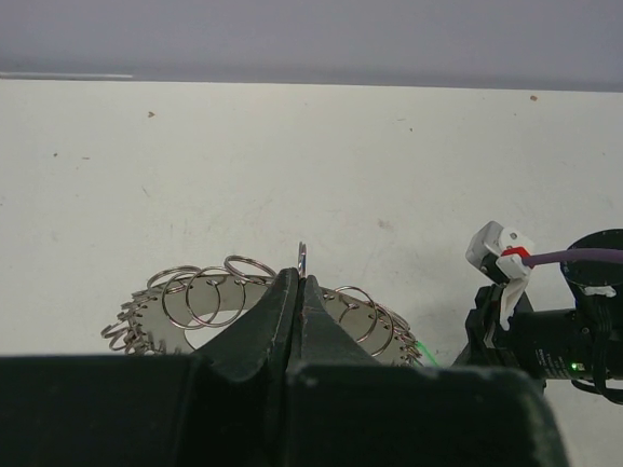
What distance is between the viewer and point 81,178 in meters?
0.500

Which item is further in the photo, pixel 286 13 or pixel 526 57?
pixel 526 57

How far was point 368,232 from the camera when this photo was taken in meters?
0.536

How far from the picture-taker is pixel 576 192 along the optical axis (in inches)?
25.38

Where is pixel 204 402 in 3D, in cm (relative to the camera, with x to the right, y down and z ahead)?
(-1.0, 1.6, 4.0)

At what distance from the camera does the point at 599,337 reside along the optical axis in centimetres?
29.9

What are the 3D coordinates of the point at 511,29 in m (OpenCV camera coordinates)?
(0.307, -0.313, 0.645)

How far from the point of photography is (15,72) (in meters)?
0.552

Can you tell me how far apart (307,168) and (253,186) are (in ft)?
0.259

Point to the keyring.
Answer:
(219, 313)

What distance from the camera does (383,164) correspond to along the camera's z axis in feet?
1.962

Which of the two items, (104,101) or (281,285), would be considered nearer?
(281,285)

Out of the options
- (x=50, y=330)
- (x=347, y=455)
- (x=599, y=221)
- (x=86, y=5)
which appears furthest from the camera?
(x=599, y=221)

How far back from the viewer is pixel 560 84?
0.780 meters

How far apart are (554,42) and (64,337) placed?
2.646 feet

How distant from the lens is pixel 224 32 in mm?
561

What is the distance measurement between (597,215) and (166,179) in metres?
0.617

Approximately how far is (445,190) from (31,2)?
1.836 ft
